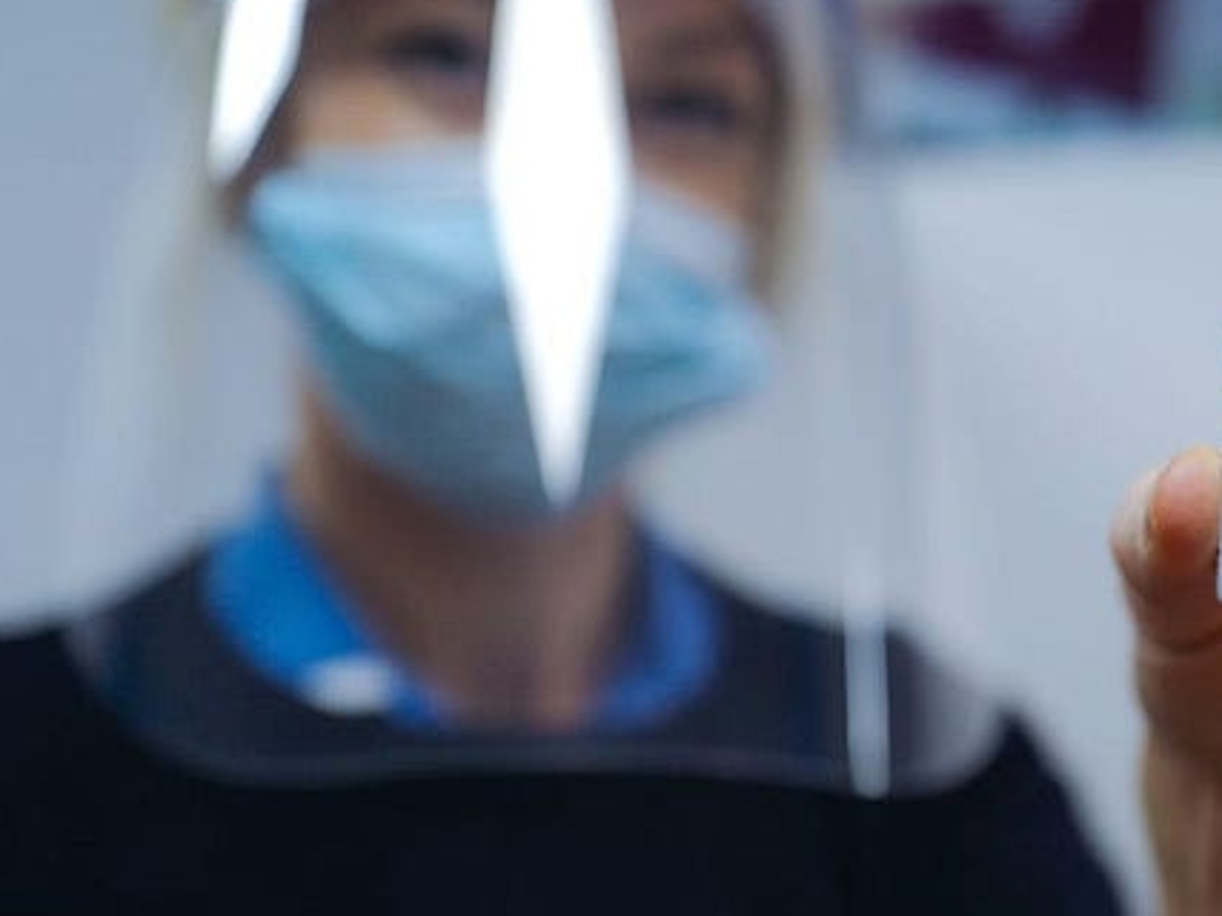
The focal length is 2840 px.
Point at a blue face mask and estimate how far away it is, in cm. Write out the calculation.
Pixel: (456, 336)
Opposite edges: (273, 273), (759, 382)
Apparent size = sqrt((759 - 273)**2 + (382 - 273)**2) = 498 px
Actual size ~ 12.1 cm
Distance from the camera = focal length * actual size / apparent size = 2840 * 12.1 / 498 = 69.0 cm
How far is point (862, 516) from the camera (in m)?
0.809
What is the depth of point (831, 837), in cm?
73.8
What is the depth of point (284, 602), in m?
0.742
